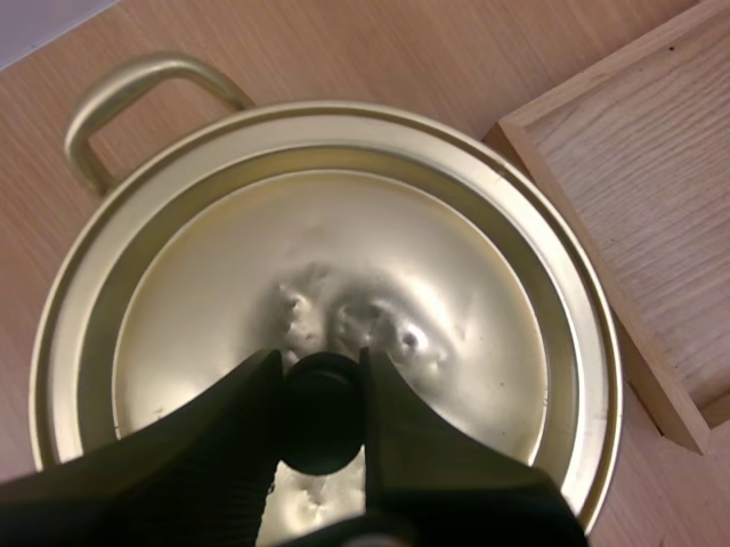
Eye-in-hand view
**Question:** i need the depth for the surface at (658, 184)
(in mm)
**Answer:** 192 mm

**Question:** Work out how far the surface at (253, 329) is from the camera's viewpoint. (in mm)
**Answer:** 143 mm

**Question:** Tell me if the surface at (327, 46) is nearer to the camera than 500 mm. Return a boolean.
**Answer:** True

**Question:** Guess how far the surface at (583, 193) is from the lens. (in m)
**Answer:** 0.192 m

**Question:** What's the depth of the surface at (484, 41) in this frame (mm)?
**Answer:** 201 mm

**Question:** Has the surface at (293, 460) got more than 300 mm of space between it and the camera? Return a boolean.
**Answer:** False

